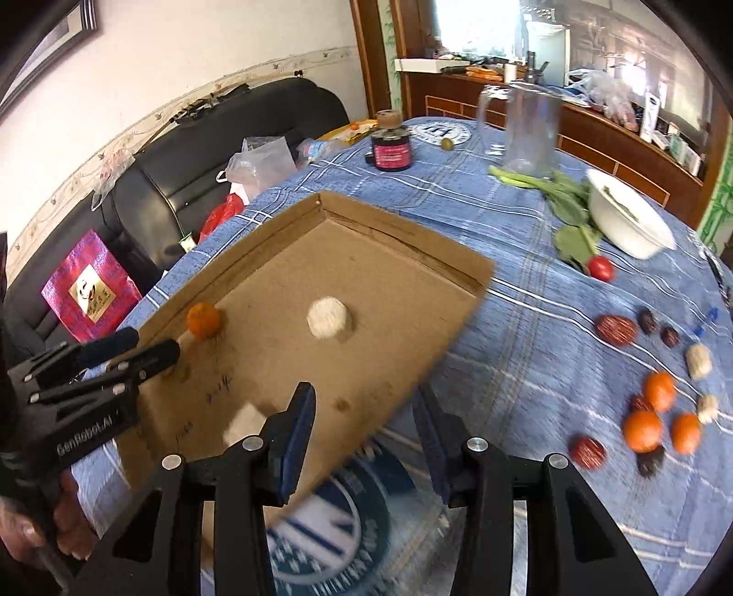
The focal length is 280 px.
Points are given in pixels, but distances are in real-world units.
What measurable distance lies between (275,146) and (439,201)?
63.7cm

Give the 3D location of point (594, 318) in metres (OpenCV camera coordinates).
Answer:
(0.208, 0.002, 0.188)

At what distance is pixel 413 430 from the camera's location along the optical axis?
0.167m

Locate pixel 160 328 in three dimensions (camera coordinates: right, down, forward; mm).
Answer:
(-194, 12, 221)

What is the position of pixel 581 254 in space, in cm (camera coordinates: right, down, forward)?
(23.2, -6.5, 22.6)

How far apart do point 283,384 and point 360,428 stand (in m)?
0.065

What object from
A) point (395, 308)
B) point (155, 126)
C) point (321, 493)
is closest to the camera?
point (321, 493)

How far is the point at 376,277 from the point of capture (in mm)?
244

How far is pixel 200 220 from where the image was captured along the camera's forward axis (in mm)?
868

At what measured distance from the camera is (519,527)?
0.114 meters

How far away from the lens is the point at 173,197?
784mm

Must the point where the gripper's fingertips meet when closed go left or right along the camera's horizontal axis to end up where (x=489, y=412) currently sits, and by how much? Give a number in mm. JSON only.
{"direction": "right", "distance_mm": 83}

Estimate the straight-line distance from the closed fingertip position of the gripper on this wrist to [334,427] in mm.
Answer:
59

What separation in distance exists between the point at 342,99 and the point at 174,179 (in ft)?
3.051

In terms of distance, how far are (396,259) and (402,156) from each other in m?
0.199

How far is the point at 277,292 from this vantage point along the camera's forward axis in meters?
0.249

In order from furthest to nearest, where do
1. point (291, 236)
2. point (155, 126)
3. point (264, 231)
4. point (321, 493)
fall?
1. point (155, 126)
2. point (291, 236)
3. point (264, 231)
4. point (321, 493)

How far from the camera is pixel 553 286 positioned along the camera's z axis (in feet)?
0.705

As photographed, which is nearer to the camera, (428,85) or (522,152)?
(522,152)

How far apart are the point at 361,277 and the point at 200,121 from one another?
1.054 m

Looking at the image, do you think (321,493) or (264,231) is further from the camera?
(264,231)

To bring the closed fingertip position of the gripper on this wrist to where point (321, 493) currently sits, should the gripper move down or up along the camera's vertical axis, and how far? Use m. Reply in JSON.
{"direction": "down", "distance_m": 0.074}

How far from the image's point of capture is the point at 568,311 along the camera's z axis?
196mm

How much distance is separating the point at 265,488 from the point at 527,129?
43.2 cm

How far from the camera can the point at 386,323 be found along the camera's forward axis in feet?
0.705

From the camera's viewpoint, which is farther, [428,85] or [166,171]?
[428,85]

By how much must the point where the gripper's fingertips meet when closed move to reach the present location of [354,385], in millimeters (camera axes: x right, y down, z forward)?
(-6, 11, 59)
